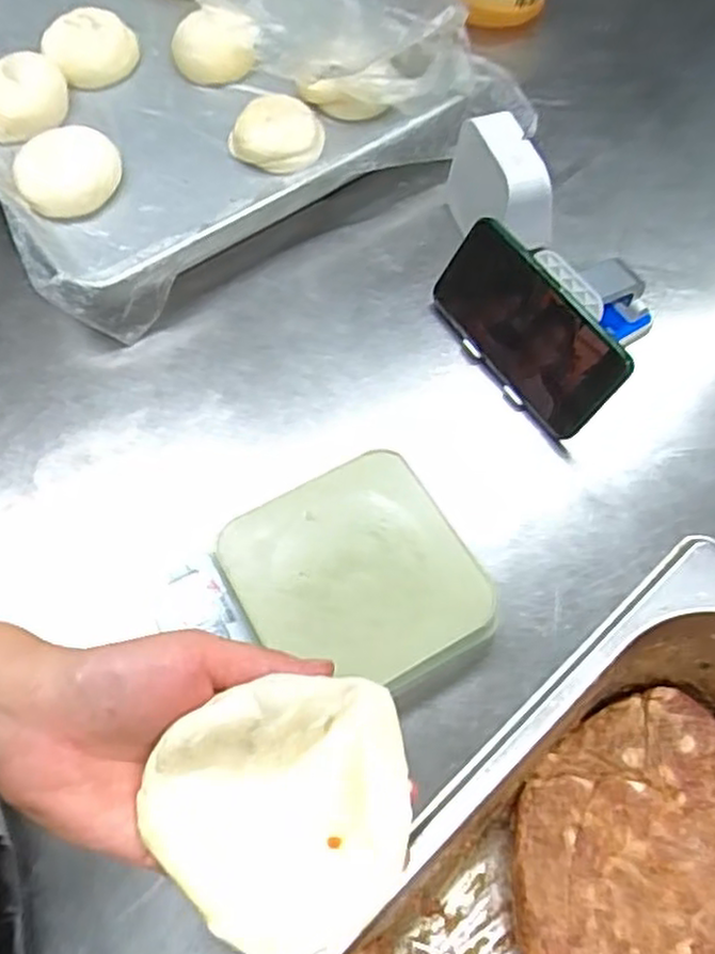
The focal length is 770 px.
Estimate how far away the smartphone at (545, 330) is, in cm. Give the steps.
Edges: (453, 254), (602, 407)
Physical size across the view ≈ 15.4 cm
Size in the image = √((602 - 453)² + (407 - 254)²) = 214 px
Depth = focal length × physical size / size in the image = 770 × 15.4 / 214 = 55.4 cm
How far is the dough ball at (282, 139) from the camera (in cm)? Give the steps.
Edges: (228, 137), (325, 137)
Physical size across the view ≈ 8.6 cm
Size in the image = 325 - 228 = 97 px
Depth = focal length × physical size / size in the image = 770 × 8.6 / 97 = 68.3 cm
